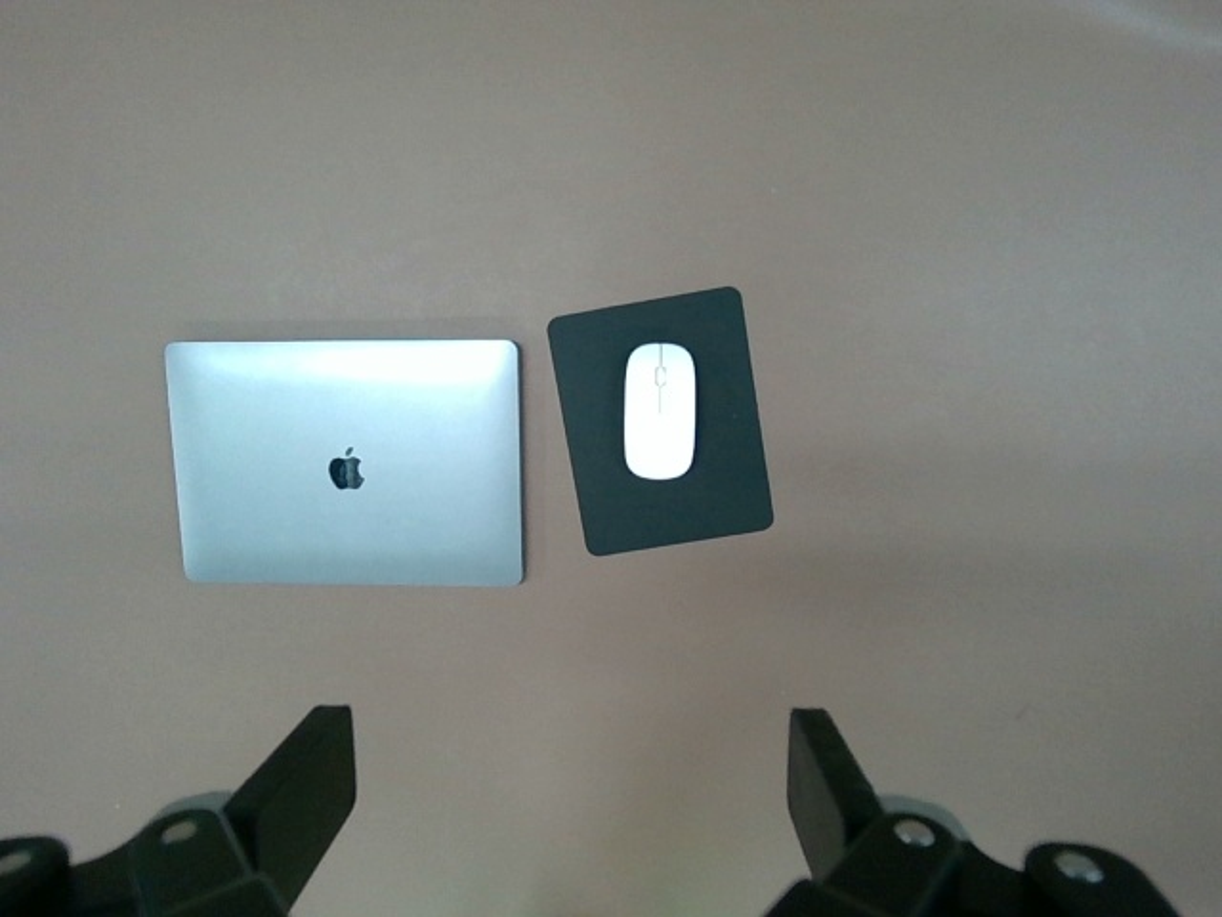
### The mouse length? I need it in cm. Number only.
11.2

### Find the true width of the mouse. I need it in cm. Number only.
5.7

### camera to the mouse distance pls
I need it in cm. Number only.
59.5

